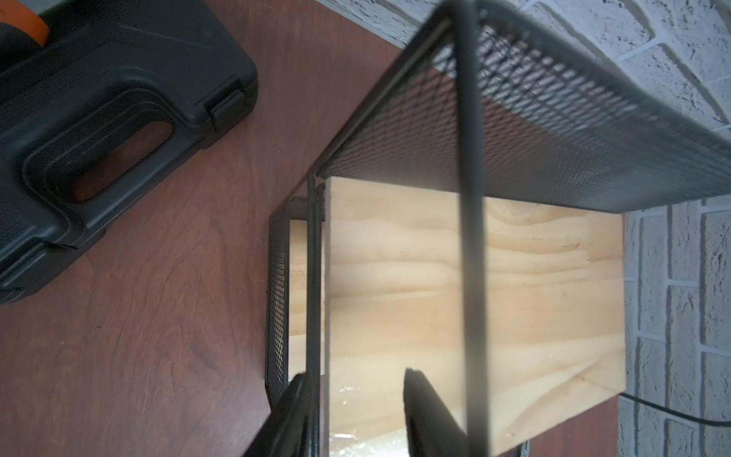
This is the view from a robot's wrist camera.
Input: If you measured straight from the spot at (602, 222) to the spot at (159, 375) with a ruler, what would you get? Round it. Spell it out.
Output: forty-one centimetres
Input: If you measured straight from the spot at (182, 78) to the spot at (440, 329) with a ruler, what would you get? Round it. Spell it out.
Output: twenty-four centimetres
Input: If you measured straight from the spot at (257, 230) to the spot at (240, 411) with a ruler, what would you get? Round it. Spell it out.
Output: seventeen centimetres
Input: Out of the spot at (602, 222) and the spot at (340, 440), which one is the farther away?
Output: the spot at (602, 222)
